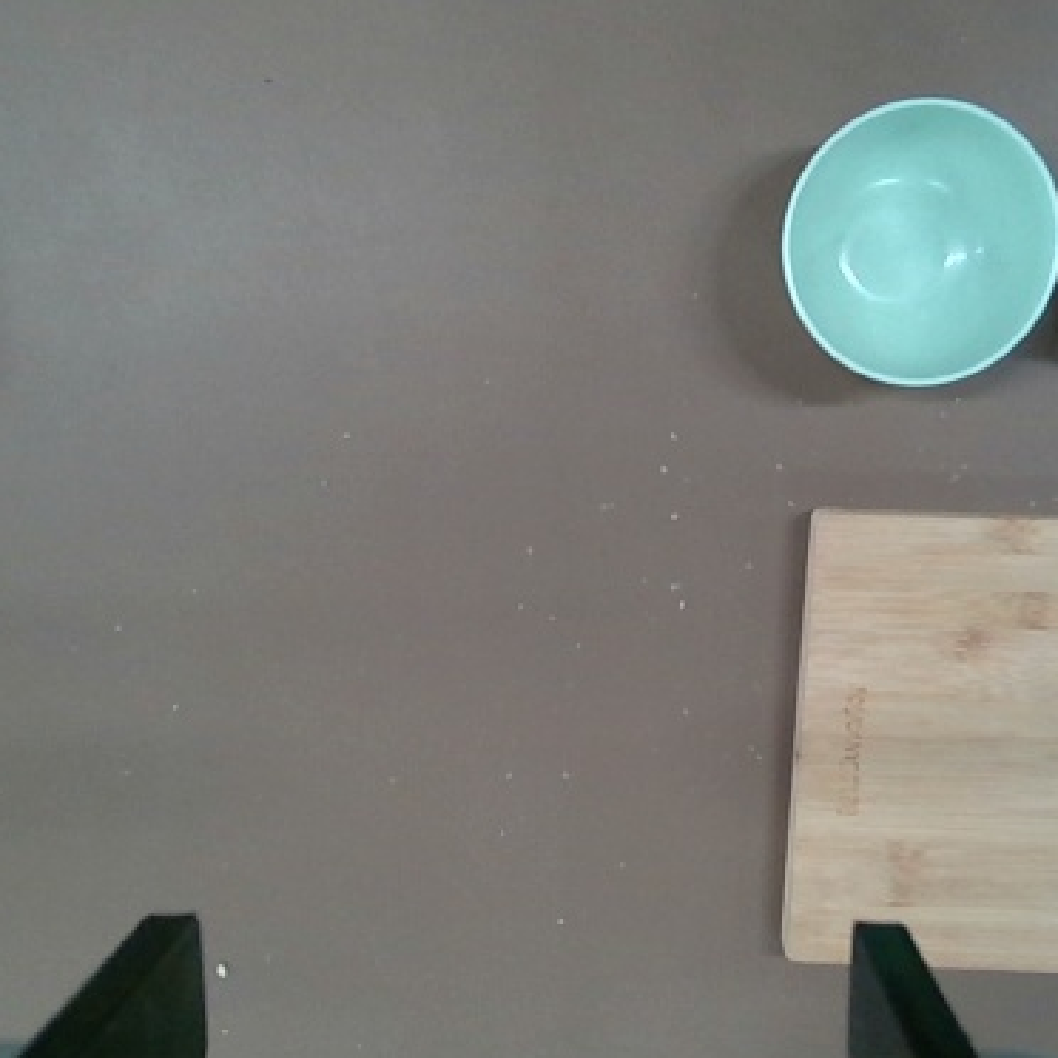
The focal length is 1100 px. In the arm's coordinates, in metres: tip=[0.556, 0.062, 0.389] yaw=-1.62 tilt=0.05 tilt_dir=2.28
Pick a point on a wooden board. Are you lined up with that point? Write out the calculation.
Wooden board: at (1036, 701)
Where the gripper would land: (610, 548)
Gap right in the picture ≈ 0.212 m
Gap up in the picture ≈ -0.078 m
Picture right, in the arm's axes = (cos(yaw), sin(yaw)) = (cos(-1.62), sin(-1.62)) = (-0.049, -0.999)
Picture up, in the arm's axes = (-sin(yaw), cos(yaw)) = (0.999, -0.049)
Move = gap right * picture right + gap up * picture up = 0.212 * (-0.049, -0.999) + (-0.078) * (0.999, -0.049) = (-0.088, -0.208) m
New position = tip + move = (0.556, 0.062) + (-0.088, -0.208) = (0.468, -0.146) m
Distance to move = sqrt((-0.088)^2 + (-0.208)^2) = 0.226 m
Lined up (within 0.02 m)? 0.226 >= 0.02, so no
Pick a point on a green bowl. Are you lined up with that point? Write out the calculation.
Green bowl: at (922, 243)
Where the gripper would land: (610, 548)
Gap right in the picture ≈ 0.149 m
Gap up in the picture ≈ 0.145 m
Picture right, in the arm's axes = (cos(yaw), sin(yaw)) = (cos(-1.62), sin(-1.62)) = (-0.049, -0.999)
Picture up, in the arm's axes = (-sin(yaw), cos(yaw)) = (0.999, -0.049)
Move = gap right * picture right + gap up * picture up = 0.149 * (-0.049, -0.999) + 0.145 * (0.999, -0.049) = (0.138, -0.156) m
New position = tip + move = (0.556, 0.062) + (0.138, -0.156) = (0.694, -0.094) m
Distance to move = sqrt(0.138^2 + (-0.156)^2) = 0.208 m
Lined up (within 0.02 m)? 0.208 >= 0.02, so no
